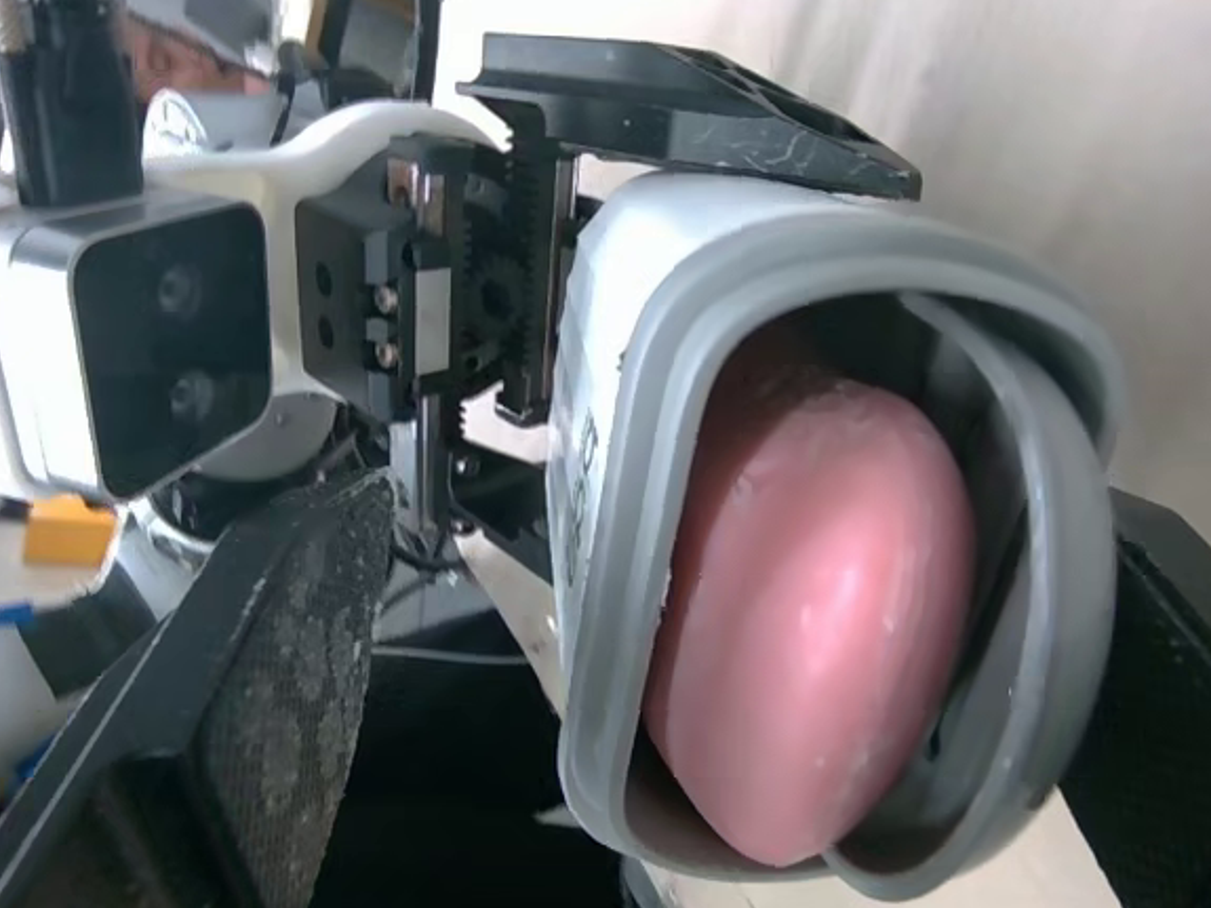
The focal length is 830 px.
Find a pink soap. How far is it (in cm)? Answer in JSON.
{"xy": [818, 607], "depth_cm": 6.0}
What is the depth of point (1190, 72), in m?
0.140
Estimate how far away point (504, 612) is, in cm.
35.5
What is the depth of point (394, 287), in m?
0.142
